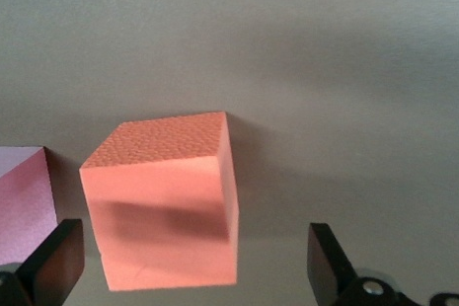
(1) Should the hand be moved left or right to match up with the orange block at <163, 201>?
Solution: left
